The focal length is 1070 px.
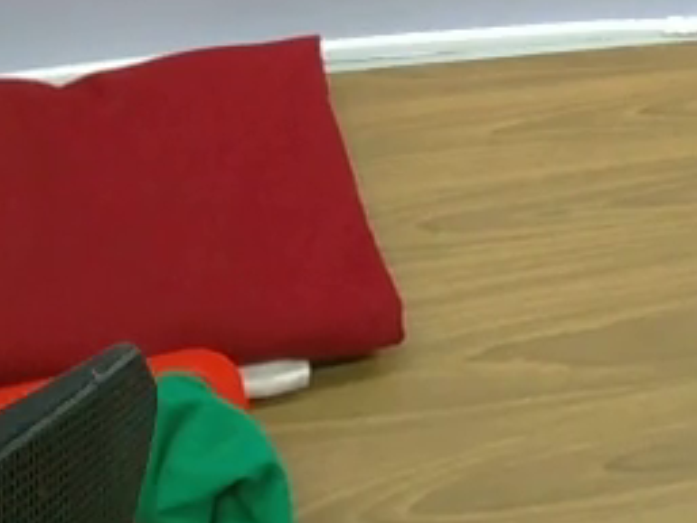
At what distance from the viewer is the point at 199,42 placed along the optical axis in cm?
69.5

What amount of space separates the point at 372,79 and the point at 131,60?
15.5 centimetres

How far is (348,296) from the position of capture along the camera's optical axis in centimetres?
51.3

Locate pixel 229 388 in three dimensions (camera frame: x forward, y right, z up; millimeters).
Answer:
(441, -47, -52)

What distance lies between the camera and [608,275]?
0.576 metres

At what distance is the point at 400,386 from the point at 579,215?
15.8 centimetres

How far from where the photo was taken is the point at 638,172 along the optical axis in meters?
0.627

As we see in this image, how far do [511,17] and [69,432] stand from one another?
63.5cm

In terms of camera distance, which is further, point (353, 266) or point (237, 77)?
point (237, 77)

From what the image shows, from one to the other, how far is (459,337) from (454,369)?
20 millimetres

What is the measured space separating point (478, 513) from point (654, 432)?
99 mm

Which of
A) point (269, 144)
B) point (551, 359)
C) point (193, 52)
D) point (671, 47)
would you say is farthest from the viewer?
point (671, 47)

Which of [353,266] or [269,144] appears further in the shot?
[269,144]

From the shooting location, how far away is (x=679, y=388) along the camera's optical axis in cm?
52.7

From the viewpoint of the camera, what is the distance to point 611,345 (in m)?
0.545

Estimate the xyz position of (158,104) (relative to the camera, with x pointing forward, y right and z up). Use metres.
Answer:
(0.599, -0.103, 0.087)

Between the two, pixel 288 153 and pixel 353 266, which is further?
pixel 288 153

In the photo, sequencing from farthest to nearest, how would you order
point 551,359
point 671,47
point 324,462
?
point 671,47 → point 551,359 → point 324,462

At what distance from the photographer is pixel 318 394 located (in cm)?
52.9

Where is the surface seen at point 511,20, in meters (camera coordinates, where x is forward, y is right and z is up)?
(0.718, 0.112, 0.166)

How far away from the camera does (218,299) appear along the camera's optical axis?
50.1cm

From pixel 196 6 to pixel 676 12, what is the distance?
1.088 ft

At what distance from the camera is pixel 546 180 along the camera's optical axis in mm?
624
